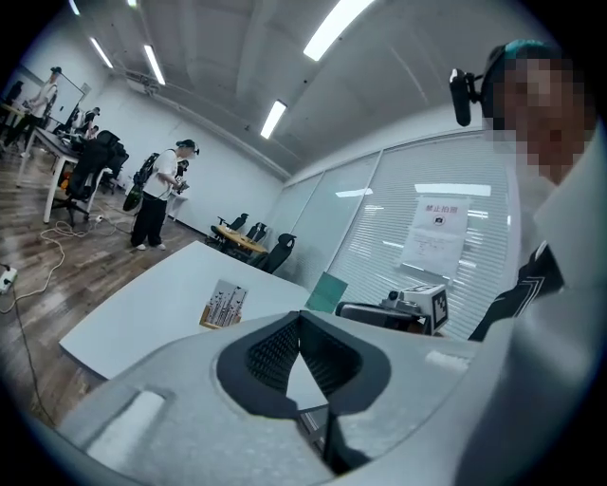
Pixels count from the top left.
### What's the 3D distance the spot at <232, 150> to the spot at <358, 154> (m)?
about 3.86 metres

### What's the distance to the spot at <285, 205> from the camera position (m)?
about 3.34 metres

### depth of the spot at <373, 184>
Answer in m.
about 1.25 metres

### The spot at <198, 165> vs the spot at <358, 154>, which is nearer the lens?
the spot at <358, 154>

